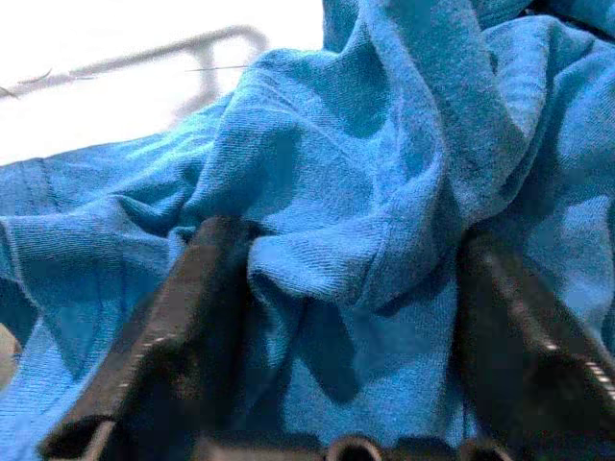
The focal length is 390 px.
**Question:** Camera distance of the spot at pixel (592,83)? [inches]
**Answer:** 3.5 in

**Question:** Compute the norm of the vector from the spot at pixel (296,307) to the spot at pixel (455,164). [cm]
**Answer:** 4.4 cm

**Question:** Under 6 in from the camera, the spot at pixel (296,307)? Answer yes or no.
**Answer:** Yes

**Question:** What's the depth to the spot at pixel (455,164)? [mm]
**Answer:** 78 mm

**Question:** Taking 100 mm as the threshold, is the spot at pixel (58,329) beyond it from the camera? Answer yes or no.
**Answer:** No

